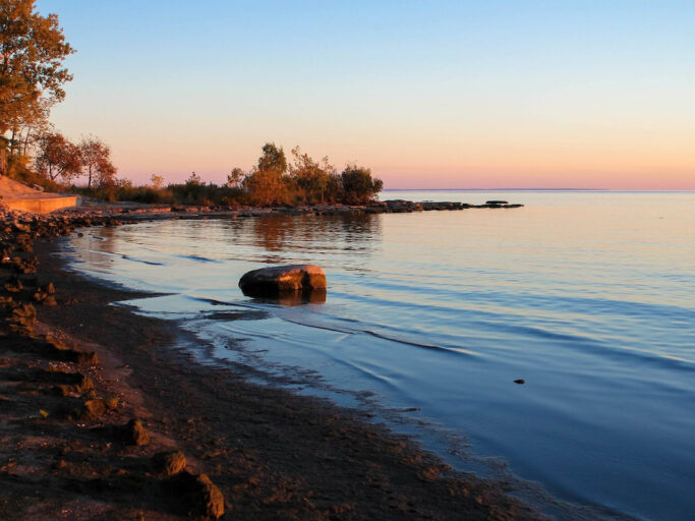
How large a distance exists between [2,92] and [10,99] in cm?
159

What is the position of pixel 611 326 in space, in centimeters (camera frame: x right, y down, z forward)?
(555, 138, 1305)

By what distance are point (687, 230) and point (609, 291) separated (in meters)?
32.6

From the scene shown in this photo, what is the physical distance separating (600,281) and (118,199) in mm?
68390

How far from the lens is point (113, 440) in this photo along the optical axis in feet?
18.0

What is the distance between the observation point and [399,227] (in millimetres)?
51514

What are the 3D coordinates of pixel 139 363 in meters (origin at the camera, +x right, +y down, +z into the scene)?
(-2.96, 1.47, 8.86)

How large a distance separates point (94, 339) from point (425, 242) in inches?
1076

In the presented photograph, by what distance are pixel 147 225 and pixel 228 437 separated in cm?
4488

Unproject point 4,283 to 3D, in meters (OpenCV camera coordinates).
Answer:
(-7.80, 0.52, 14.14)

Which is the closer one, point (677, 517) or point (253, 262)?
point (677, 517)

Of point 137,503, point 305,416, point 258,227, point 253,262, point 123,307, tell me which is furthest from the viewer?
point 258,227

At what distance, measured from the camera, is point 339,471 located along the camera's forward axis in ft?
17.6

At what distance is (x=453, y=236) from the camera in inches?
1607

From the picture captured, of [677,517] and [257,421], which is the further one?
[257,421]

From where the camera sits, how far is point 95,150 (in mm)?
74375

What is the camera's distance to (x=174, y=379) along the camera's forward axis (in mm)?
8150

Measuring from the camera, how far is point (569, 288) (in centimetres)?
1843

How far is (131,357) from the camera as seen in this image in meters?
9.19

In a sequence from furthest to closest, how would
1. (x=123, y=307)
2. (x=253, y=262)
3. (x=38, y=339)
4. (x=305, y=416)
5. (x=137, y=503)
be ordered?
(x=253, y=262) > (x=123, y=307) > (x=38, y=339) > (x=305, y=416) > (x=137, y=503)

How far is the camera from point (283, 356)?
985cm

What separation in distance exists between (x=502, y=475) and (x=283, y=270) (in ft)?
37.2
